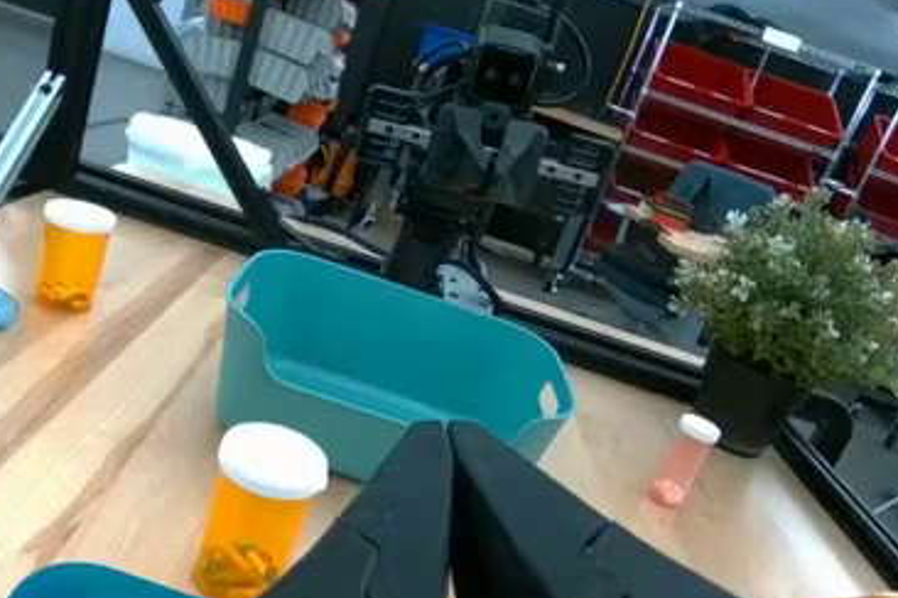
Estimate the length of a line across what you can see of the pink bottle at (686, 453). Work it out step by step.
Actual size ~ 6.5 cm
Opposite edges: (662, 504), (703, 420)
Size in the image = sqrt((703 - 662)**2 + (504 - 420)**2) = 93 px
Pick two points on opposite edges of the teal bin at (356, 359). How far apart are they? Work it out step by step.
Actual size ~ 17.8 cm
Opposite edges: (227, 330), (547, 440)
Size in the image = sqrt((547 - 227)**2 + (440 - 330)**2) = 338 px
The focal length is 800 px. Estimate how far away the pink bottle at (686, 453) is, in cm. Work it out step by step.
Depth = focal length * actual size / size in the image = 800 * 6.5 / 93 = 55.9 cm
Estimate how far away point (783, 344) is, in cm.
59.9
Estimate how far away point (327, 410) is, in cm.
42.6
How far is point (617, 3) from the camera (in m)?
4.293
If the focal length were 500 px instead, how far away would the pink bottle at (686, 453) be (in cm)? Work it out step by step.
Depth = focal length * actual size / size in the image = 500 * 6.5 / 93 = 34.9 cm
